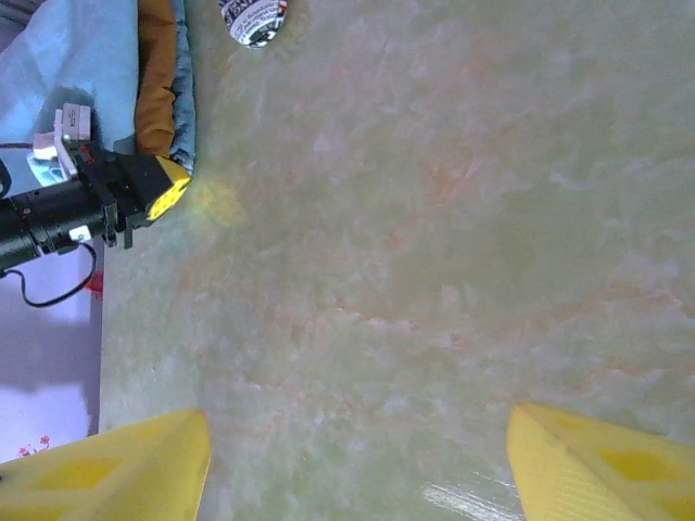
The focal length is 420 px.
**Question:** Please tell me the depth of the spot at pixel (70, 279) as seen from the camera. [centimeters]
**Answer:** 68.5 cm

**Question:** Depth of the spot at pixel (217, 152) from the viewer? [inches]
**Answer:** 17.2 in

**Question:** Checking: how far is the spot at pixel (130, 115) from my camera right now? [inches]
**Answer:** 16.6 in

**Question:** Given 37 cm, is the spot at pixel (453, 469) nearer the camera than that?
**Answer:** yes

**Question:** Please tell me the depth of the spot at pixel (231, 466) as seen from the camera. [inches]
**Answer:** 15.5 in

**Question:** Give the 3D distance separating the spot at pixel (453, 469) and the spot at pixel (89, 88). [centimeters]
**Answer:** 48.4 cm

